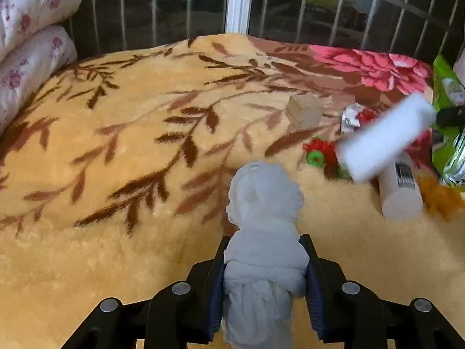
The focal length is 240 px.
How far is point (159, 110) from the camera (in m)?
0.308
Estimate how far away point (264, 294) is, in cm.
8.4
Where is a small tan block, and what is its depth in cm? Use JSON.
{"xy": [304, 110], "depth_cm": 29.8}
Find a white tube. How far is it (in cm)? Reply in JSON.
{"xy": [400, 188], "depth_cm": 21.6}
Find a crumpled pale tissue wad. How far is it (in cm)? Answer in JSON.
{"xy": [263, 228], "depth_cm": 10.2}
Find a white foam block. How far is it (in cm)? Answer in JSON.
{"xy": [384, 136], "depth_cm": 18.7}
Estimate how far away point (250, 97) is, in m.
0.360
